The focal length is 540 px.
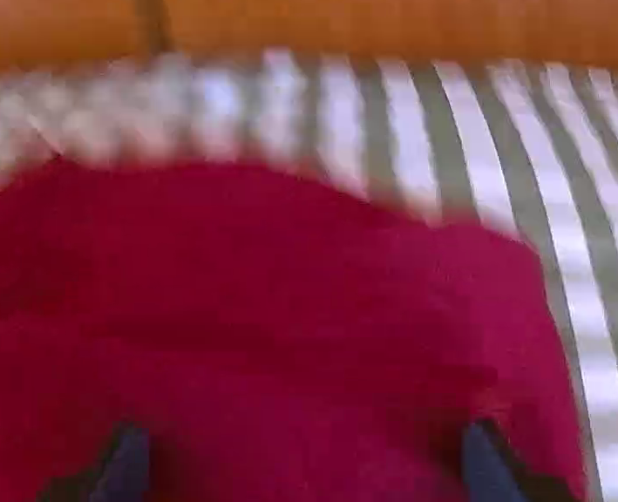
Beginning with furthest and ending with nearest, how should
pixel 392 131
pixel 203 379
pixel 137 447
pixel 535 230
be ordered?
pixel 392 131 → pixel 535 230 → pixel 203 379 → pixel 137 447

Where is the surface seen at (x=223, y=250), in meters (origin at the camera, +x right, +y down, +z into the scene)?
(-0.026, 0.000, 0.160)

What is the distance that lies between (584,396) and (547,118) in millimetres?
146

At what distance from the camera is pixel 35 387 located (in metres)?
0.12

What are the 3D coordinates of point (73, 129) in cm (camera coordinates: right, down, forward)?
(-11.9, -6.4, 24.9)

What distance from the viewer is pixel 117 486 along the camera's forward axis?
0.09m

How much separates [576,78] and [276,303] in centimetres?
23.0

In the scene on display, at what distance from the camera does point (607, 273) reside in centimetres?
17.2

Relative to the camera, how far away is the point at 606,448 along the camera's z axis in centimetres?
13.0

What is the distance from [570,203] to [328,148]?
0.336 ft

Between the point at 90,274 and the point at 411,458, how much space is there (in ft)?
0.36

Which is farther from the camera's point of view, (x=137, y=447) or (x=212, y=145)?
(x=212, y=145)

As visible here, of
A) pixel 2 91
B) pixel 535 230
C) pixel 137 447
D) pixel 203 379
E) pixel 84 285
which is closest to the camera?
pixel 137 447

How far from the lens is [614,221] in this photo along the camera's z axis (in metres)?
0.19

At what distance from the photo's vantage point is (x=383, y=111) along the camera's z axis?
0.24m

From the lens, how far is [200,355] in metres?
0.13

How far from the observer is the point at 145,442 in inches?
4.19

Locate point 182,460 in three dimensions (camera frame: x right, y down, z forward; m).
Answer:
(-0.029, 0.047, 0.113)

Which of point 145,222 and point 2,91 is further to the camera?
point 2,91

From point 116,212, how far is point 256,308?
66 millimetres

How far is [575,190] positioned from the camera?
0.658 feet

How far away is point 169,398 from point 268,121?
15.0 centimetres
